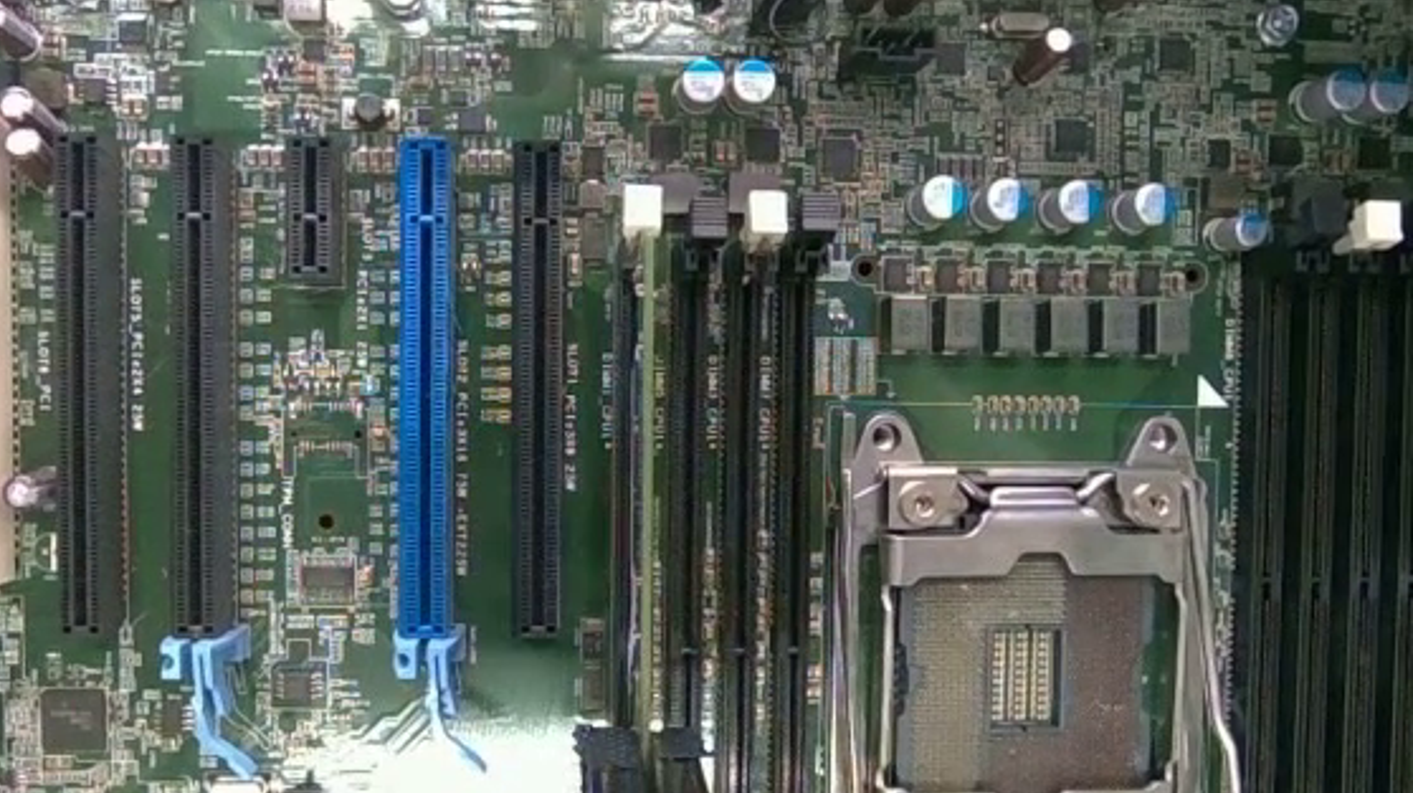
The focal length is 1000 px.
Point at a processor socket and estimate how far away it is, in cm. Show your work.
Pixel: (1034, 677)
Opposite edges: (834, 666), (1206, 673)
Span in the image = sqrt((1206 - 834)**2 + (673 - 666)**2) = 372 px
True span ~ 7.6 cm
Distance from the camera = focal length * true span / span in the image = 1000 * 7.6 / 372 = 20.4 cm
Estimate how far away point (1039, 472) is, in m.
0.19
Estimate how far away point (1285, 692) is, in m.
0.20
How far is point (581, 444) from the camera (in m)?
0.19
